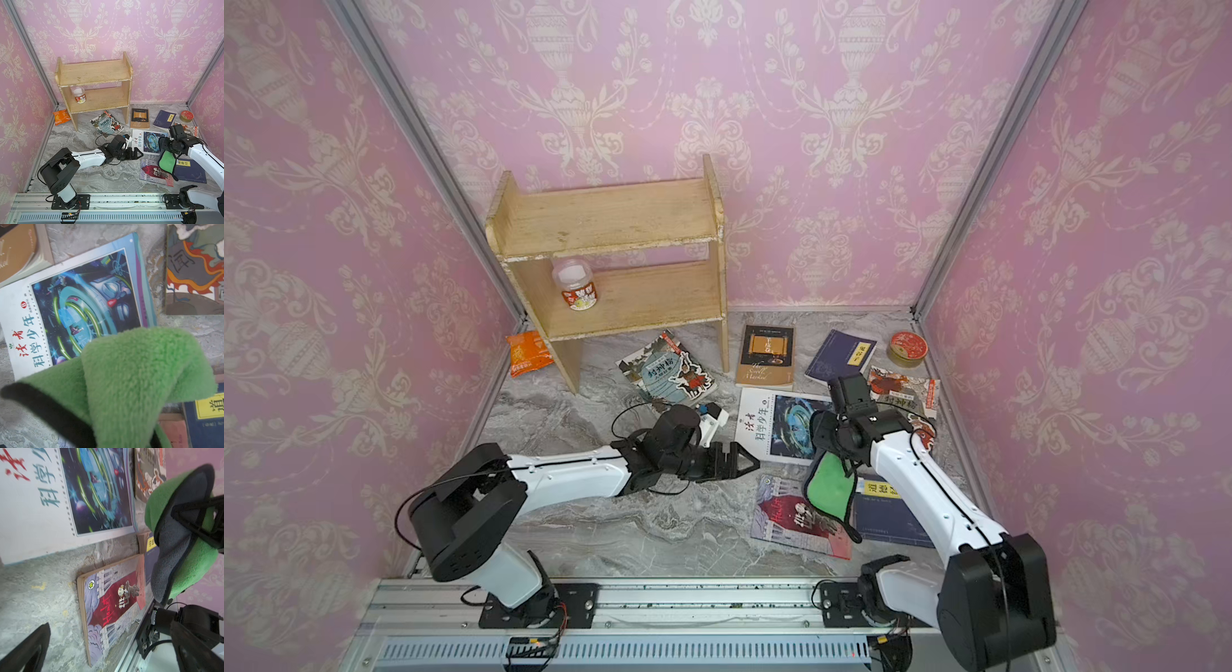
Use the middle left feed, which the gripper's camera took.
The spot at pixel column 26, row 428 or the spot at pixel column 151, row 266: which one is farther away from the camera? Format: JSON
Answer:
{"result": "spot at pixel column 26, row 428"}
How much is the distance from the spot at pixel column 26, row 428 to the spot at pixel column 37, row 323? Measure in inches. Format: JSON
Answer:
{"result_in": 7.3}
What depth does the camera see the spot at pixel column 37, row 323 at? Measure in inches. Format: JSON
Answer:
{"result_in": 8.6}
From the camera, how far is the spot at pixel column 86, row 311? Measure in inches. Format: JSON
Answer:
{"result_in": 7.7}
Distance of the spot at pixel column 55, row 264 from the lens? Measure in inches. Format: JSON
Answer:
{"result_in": 8.2}
